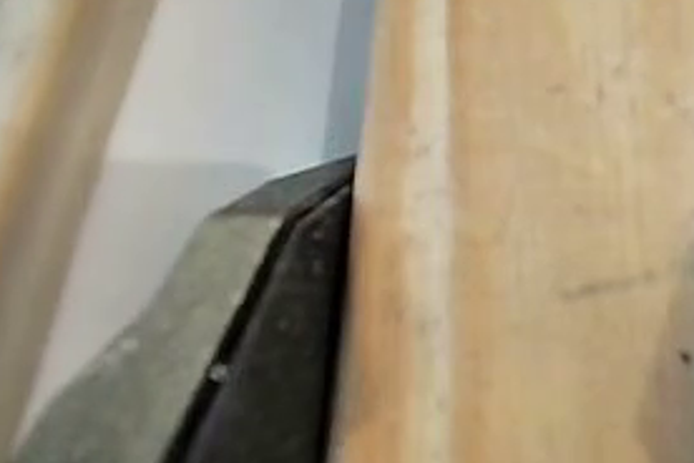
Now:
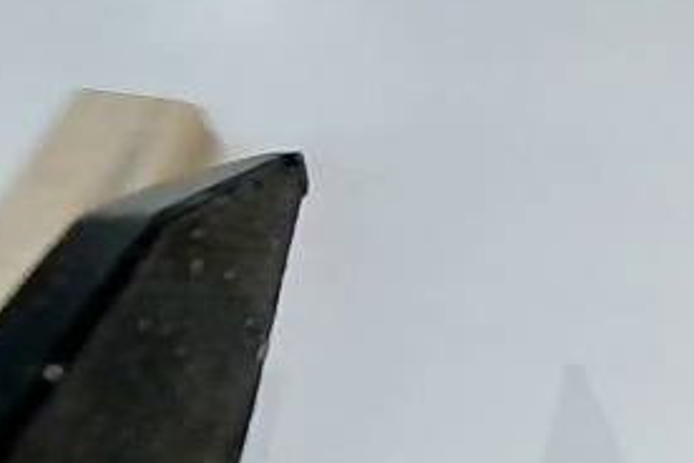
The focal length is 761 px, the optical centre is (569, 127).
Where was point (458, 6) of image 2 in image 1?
out of view
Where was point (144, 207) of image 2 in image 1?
on the gripper
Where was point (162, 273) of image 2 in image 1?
on the gripper
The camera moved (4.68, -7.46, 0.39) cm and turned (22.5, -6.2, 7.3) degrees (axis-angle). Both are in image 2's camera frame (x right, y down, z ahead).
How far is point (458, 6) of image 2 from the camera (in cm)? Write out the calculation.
Same point in image 1: out of view, so can't triangulate
Estimated depth ~ 26.3 cm
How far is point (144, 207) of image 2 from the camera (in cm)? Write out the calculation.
Same point in image 1: it moves with the camera, so can't triangulate
Estimated depth ~ 7.5 cm
